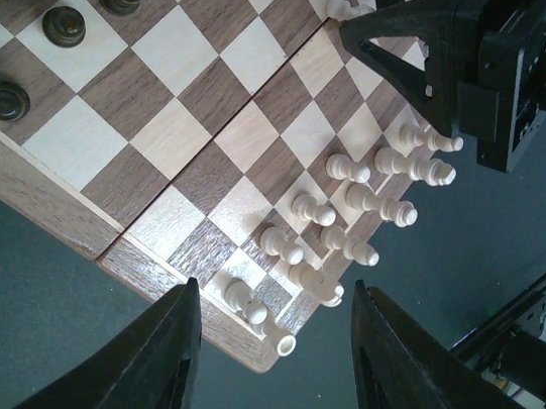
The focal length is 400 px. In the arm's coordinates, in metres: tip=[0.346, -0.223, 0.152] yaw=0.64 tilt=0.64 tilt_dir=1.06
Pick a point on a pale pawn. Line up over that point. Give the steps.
Pale pawn: at (400, 212)
Where the gripper would land: (143, 197)
Offset right in the image ≈ 0.134 m
Offset up in the image ≈ -0.020 m
Image right, in the arm's axes = (cos(yaw), sin(yaw)) = (cos(0.64), sin(0.64)) = (0.802, 0.597)
Image up, in the arm's axes = (-sin(yaw), cos(yaw)) = (-0.597, 0.802)
Move = offset right × image right + offset up × image up = 0.134 × (0.802, 0.597) + (-0.020) × (-0.597, 0.802) = (0.119, 0.064) m
New position = tip + move = (0.346, -0.223) + (0.119, 0.064) = (0.465, -0.159) m
Length of the move = √(0.119² + 0.064²) = 0.135 m
Already lined up (within 0.02 m)? 0.135 ≥ 0.02, so no
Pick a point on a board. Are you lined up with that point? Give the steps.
Board: at (169, 140)
Where the gripper would land: (143, 197)
Offset right in the image ≈ 0.013 m
Offset up in the image ≈ 0.026 m
Image right, in the arm's axes = (cos(yaw), sin(yaw)) = (cos(0.64), sin(0.64)) = (0.802, 0.597)
Image up, in the arm's axes = (-sin(yaw), cos(yaw)) = (-0.597, 0.802)
Move = offset right × image right + offset up × image up = 0.013 × (0.802, 0.597) + 0.026 × (-0.597, 0.802) = (-0.005, 0.029) m
New position = tip + move = (0.346, -0.223) + (-0.005, 0.029) = (0.341, -0.194) m
Length of the move = √((-0.005)² + 0.029²) = 0.029 m
Lined up (within 0.02 m)? 0.029 ≥ 0.02, so no
